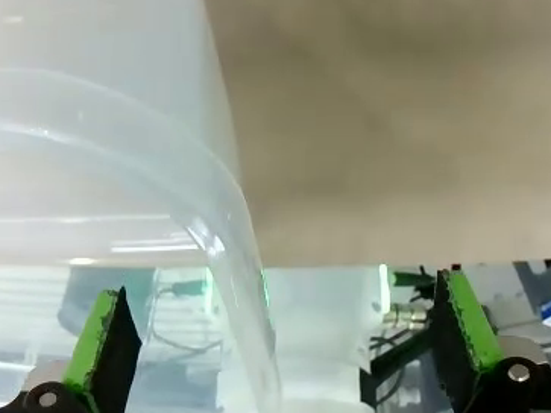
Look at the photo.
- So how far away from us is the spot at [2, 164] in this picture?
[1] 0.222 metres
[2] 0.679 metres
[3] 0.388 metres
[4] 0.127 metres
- [1] 0.222 metres
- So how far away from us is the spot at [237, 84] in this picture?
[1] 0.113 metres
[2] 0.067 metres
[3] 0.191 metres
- [3] 0.191 metres
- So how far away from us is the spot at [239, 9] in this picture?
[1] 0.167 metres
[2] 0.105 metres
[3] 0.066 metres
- [1] 0.167 metres
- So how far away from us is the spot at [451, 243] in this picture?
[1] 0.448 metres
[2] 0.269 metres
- [2] 0.269 metres
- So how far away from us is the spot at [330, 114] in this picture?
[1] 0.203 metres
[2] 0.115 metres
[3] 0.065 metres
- [1] 0.203 metres
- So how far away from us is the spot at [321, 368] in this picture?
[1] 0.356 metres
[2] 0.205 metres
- [1] 0.356 metres
